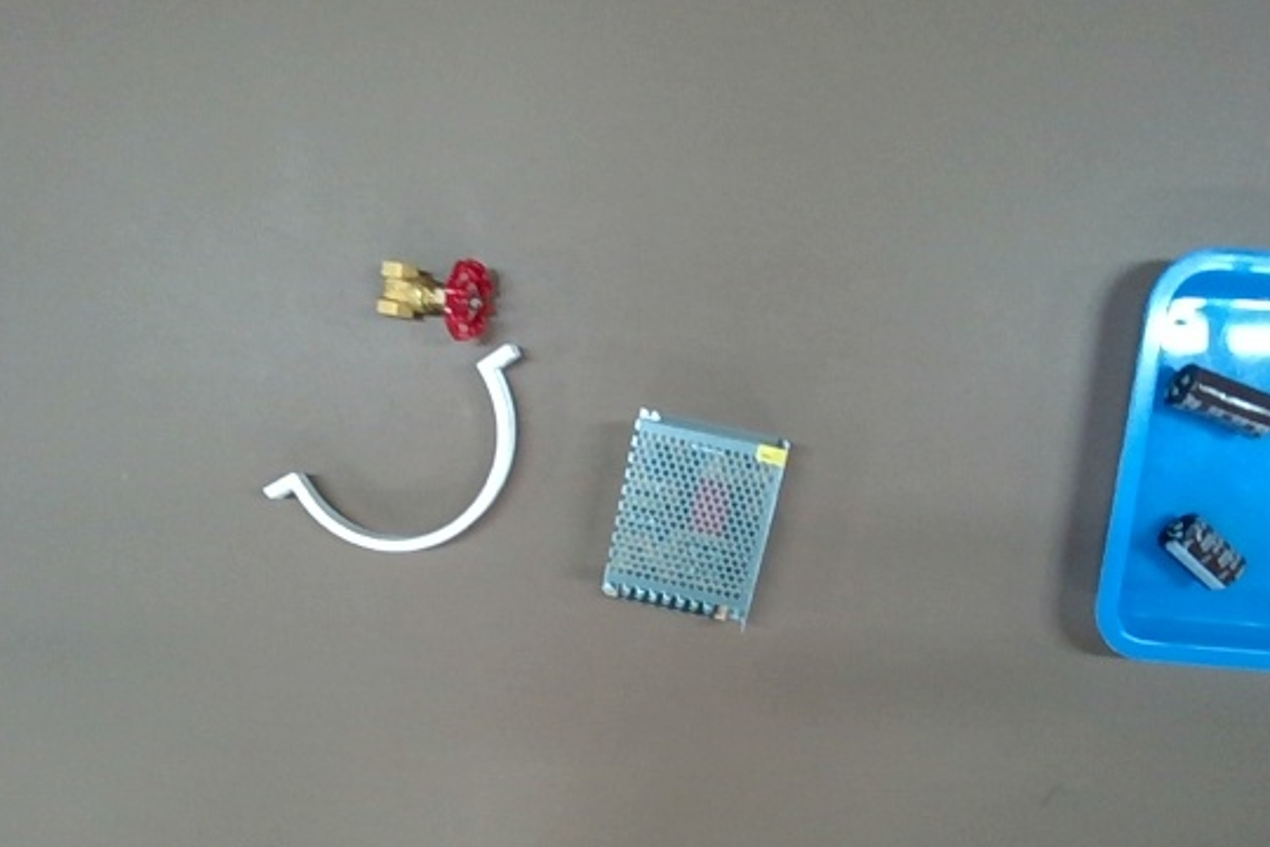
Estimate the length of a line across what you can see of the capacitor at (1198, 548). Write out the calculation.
True size ≈ 5.5 cm
Edge pixels: (1170, 523), (1235, 581)
Apparent size = √((1235 − 1170)² + (581 − 523)²) = 87 px
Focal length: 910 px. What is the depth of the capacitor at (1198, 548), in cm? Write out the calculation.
Distance = focal length × true size ÷ apparent size = 910 × 5.5 ÷ 87 = 57.5 cm
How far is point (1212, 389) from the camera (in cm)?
57.3
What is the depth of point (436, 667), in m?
0.662
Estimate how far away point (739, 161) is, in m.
0.590
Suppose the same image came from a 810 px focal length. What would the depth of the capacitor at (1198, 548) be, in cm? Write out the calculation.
Distance = focal length × true size ÷ apparent size = 810 × 5.5 ÷ 87 = 51.2 cm
